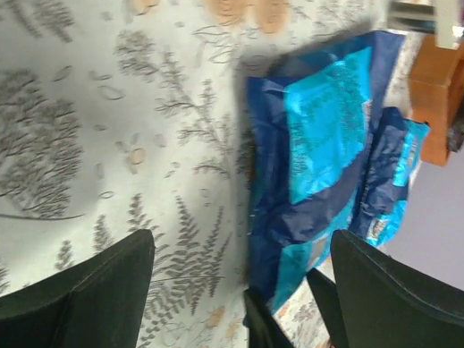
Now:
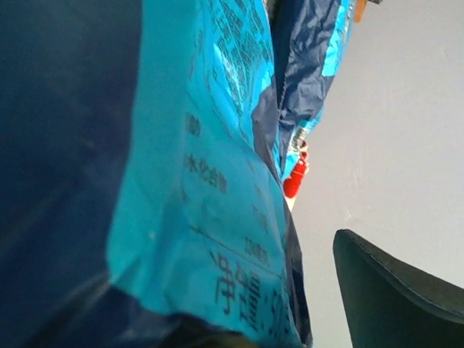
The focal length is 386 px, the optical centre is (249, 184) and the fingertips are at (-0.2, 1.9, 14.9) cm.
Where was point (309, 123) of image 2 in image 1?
[384, 217]
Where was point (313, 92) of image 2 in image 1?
[387, 195]
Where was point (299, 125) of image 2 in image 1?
[377, 217]
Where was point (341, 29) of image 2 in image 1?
[406, 157]
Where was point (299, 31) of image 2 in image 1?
[377, 155]
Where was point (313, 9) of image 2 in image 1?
[386, 143]
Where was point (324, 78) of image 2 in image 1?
[394, 186]
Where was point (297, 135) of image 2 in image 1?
[375, 225]
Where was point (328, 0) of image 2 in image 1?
[396, 139]
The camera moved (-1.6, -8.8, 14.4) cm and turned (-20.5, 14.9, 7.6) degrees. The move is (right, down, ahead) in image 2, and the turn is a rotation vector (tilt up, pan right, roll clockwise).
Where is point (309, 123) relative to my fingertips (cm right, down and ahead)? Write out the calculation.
Same point in image 1: (384, 217)
Lens distortion: small
With the camera's turn undone = (384, 217) rotated by (20.5, -14.9, -7.6) degrees = (275, 66)
Shift in y = 66 - 123 = -57 px
Pixels from centre = 66 - 184 = -118 px
Depth = (focal length * move down - pixels from centre * move ahead) / shift = (386 * (-8.8) - (-118) * 14.4) / (-57) = (-3396.8 - (-1699.2)) / (-57) = -1697.6 / (-57) = 29.8 cm
Right of the camera = (x - centre x) * depth / focal length = (309 - 249) * 29.8 / 386 = 4.6 cm
Down from the camera = (y - centre y) * depth / focal length = (123 - 184) * 29.8 / 386 = -4.7 cm
Offset = (right, down, depth) - fingertips = (4.6, -4.7, 29.8) - (-0.2, 1.9, 14.9) = (4.8, -6.6, 14.9) cm
If I closed now, would that point be between the fingertips? no
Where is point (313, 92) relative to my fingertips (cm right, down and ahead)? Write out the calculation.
Same point in image 1: (387, 195)
Lens distortion: small
With the camera's turn undone = (387, 195) rotated by (20.5, -14.9, -7.6) degrees = (276, 43)
Shift in y = 43 - 92 = -49 px
Pixels from centre = 43 - 184 = -141 px
Depth = (focal length * move down - pixels from centre * move ahead) / shift = (386 * (-8.8) - (-141) * 14.4) / (-49) = (-3396.8 - (-2030.4)) / (-49) = -1366.4 / (-49) = 27.9 cm
Right of the camera = (x - centre x) * depth / focal length = (313 - 249) * 27.9 / 386 = 4.6 cm
Down from the camera = (y - centre y) * depth / focal length = (92 - 184) * 27.9 / 386 = -6.6 cm
Offset = (right, down, depth) - fingertips = (4.6, -6.6, 27.9) - (-0.2, 1.9, 14.9) = (4.8, -8.5, 13.0) cm
If I closed now, would that point be between the fingertips? no
